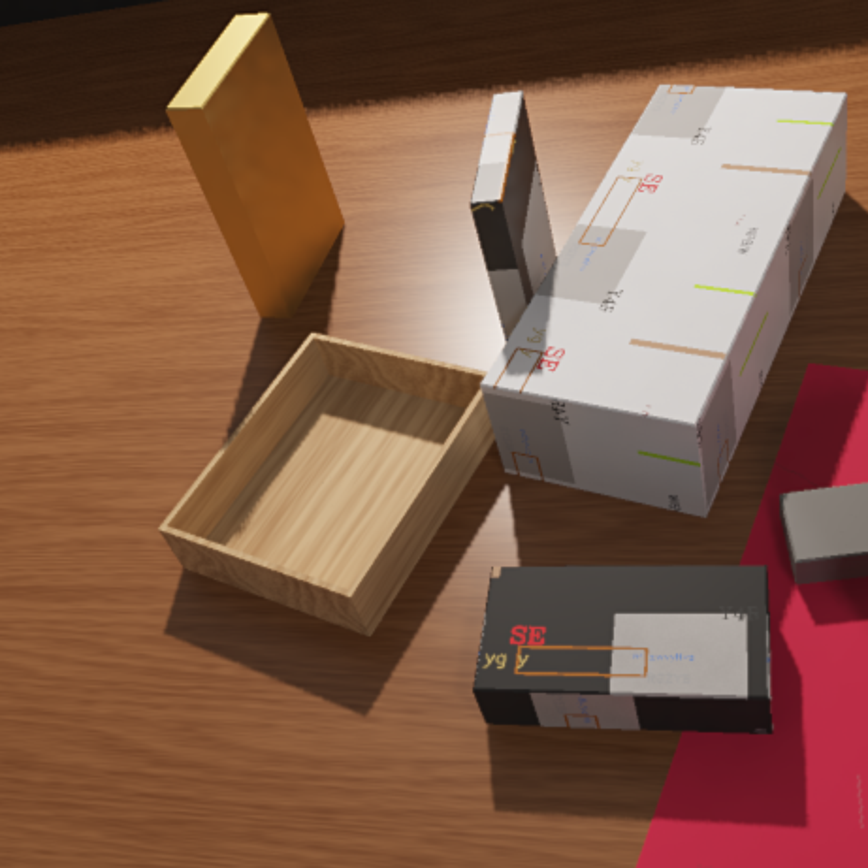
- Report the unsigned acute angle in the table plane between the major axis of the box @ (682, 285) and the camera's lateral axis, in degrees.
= 63
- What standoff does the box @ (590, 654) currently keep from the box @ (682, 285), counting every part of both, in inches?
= 1.6
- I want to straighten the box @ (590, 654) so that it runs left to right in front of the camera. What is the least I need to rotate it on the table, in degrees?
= 9
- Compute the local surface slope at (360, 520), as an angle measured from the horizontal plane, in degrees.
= 0
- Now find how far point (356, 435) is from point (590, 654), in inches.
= 6.8
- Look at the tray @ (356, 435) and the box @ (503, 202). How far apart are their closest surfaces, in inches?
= 0.9
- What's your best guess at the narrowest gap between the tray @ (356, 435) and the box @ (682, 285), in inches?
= 0.5
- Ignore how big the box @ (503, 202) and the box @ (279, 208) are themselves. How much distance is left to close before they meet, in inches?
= 4.6
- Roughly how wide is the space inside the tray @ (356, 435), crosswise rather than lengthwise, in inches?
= 3.7
